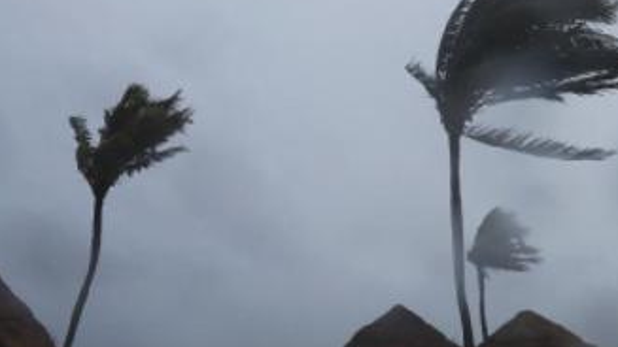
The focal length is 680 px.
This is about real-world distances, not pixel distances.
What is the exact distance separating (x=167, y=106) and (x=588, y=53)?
10678mm

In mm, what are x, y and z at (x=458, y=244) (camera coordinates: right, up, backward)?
(3130, -1516, -14443)

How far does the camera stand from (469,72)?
14.4m

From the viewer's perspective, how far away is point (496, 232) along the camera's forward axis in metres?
26.8

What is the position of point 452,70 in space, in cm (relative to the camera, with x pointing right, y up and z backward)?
(300, 214, -1464)

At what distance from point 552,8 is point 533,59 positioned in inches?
41.9

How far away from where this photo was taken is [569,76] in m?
13.9

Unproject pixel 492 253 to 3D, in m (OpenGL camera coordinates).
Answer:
(7.10, -3.16, -26.67)

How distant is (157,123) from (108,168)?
5.81 feet

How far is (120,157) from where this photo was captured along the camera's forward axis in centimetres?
1775

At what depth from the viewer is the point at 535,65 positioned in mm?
14133

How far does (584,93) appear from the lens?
1390 centimetres

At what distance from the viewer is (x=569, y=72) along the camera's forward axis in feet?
45.6

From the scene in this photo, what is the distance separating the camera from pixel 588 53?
13.5m

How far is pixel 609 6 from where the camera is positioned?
43.1 ft
